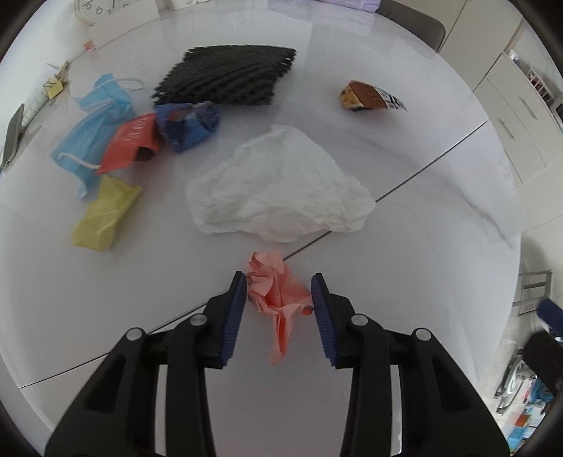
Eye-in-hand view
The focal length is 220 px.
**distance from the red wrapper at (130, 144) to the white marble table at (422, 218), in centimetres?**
Approximately 23.3 cm.

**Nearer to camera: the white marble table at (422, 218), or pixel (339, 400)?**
Pixel (339, 400).

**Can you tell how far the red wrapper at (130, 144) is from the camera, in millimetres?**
Approximately 120 mm.

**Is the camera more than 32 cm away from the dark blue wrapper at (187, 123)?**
No.

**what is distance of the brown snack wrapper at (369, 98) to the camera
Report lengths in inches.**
Approximately 6.3 in.

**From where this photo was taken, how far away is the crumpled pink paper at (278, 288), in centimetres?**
Approximately 11.0 cm.

